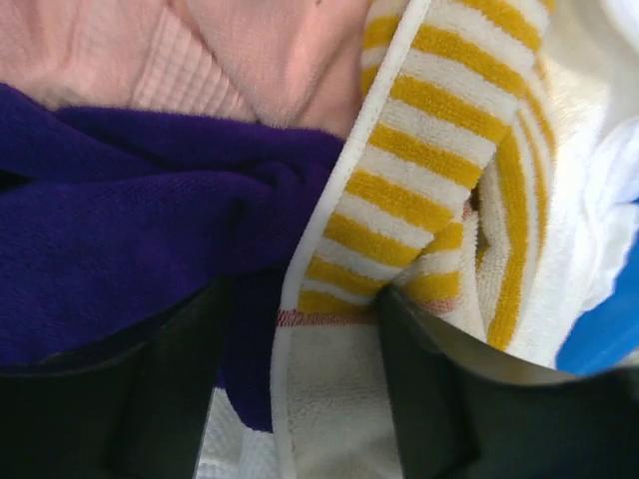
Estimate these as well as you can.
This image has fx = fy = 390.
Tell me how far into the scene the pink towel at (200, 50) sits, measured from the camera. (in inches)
4.6 in

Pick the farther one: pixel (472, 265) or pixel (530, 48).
Pixel (472, 265)

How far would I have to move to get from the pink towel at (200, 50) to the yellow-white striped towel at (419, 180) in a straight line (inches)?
3.0 in

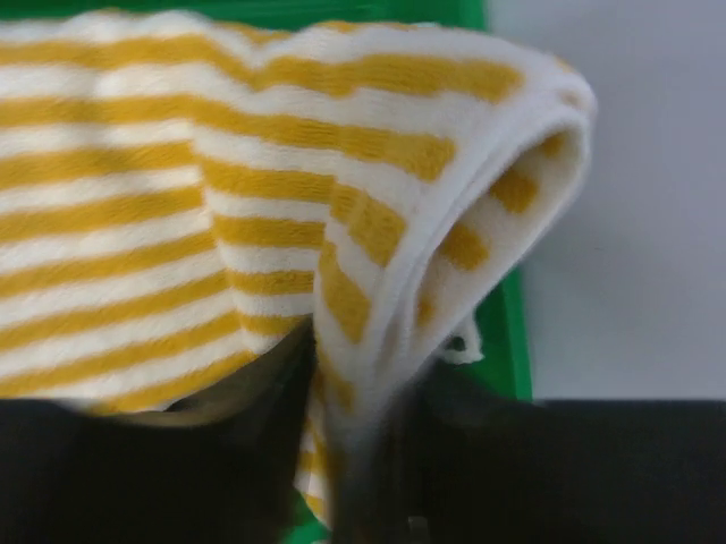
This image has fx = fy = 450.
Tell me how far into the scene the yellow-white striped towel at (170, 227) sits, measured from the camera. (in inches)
7.0 in

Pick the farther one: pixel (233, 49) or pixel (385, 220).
Pixel (233, 49)

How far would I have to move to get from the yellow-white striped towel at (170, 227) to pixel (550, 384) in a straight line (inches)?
8.0 in

